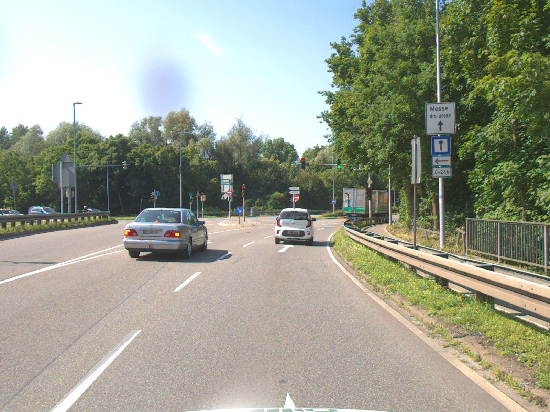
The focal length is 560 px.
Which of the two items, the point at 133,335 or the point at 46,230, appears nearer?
the point at 133,335

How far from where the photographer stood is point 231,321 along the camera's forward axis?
756cm

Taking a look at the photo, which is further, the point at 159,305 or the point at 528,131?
the point at 528,131

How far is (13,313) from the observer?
7.96 m

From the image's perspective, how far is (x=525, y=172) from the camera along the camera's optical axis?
55.2 ft

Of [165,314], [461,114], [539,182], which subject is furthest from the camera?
[461,114]

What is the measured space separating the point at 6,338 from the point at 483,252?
40.4ft

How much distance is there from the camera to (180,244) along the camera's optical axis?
49.0 feet

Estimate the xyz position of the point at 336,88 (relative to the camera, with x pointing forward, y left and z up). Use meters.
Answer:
(33.90, -3.72, 6.84)

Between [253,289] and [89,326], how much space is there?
4.03 m

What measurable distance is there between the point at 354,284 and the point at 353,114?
1493 centimetres

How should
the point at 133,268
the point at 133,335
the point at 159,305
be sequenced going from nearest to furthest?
the point at 133,335, the point at 159,305, the point at 133,268

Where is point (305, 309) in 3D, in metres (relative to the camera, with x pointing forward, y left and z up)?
(8.63, -0.47, -1.53)

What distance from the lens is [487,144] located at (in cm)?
1821

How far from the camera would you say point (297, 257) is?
18.3 m

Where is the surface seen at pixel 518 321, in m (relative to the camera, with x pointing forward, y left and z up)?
(7.04, -3.06, -1.39)

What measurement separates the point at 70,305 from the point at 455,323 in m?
5.70

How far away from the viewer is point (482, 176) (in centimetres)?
1797

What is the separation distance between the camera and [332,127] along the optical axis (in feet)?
107

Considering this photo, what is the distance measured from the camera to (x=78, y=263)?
14957 millimetres

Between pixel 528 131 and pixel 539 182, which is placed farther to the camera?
pixel 539 182

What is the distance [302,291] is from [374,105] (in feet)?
50.9

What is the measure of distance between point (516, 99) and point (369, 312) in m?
8.26
